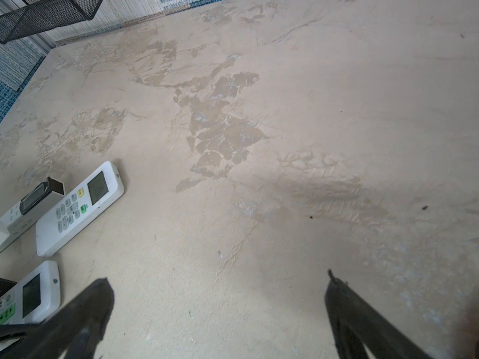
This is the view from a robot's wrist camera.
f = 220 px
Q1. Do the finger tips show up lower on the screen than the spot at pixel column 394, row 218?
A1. Yes.

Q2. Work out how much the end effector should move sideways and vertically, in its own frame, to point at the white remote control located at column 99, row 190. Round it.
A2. Move the gripper 0.15 metres left and 0.06 metres down.

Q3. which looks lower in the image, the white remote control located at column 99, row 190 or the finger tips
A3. In the image, the finger tips appear lower than the white remote control located at column 99, row 190.

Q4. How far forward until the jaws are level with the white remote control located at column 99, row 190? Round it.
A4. That'd be 0.18 metres.

